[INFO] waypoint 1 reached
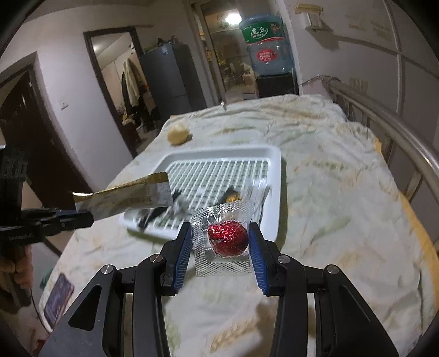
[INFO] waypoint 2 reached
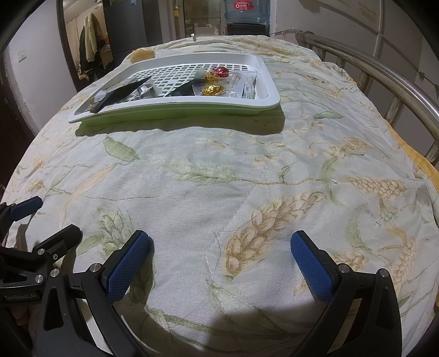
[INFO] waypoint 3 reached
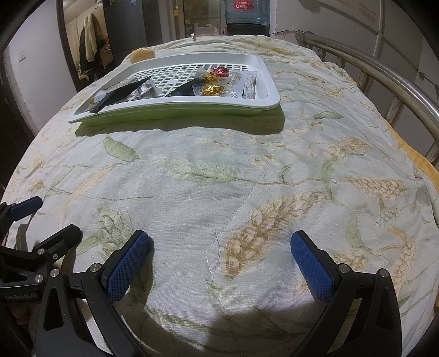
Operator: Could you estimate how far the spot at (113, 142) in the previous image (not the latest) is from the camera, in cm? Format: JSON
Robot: {"value_cm": 16.9}
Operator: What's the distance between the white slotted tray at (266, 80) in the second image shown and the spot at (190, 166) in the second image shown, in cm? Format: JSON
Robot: {"value_cm": 16.2}
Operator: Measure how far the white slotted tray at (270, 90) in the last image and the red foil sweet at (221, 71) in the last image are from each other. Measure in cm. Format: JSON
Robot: {"value_cm": 9.4}
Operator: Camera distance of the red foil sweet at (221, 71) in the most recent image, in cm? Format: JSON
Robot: {"value_cm": 21.5}
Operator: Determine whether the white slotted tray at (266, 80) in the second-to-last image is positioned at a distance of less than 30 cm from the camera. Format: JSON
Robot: {"value": true}
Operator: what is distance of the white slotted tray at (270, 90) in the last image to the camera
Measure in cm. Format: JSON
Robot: {"value_cm": 17.1}
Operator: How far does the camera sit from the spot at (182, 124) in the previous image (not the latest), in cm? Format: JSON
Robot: {"value_cm": 17.7}
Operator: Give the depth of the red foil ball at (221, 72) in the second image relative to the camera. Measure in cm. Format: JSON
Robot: {"value_cm": 21.5}
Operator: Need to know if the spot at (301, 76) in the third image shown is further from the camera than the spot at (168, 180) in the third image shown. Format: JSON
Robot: {"value": true}
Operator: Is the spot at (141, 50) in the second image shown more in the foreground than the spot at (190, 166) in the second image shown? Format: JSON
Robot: {"value": false}
